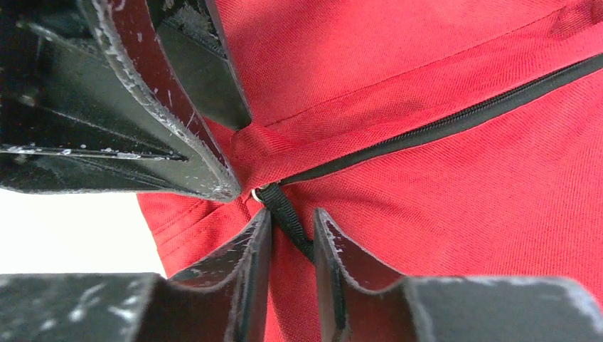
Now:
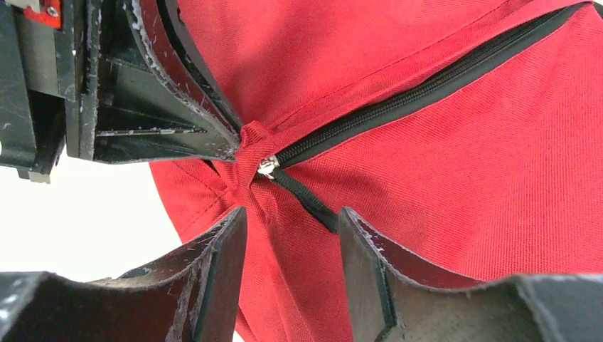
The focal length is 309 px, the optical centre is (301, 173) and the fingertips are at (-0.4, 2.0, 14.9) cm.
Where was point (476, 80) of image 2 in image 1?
[508, 112]
